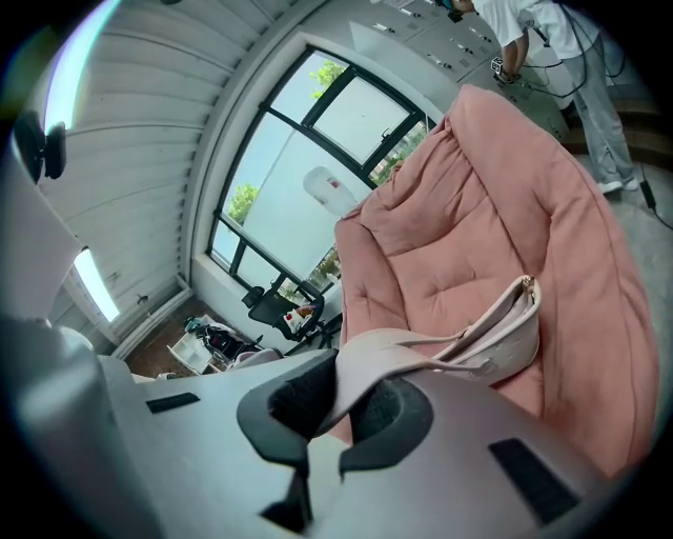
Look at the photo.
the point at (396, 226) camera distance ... 0.44 m
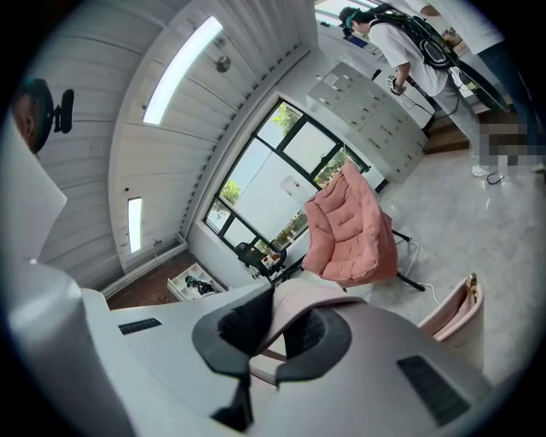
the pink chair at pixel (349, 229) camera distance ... 0.96 m
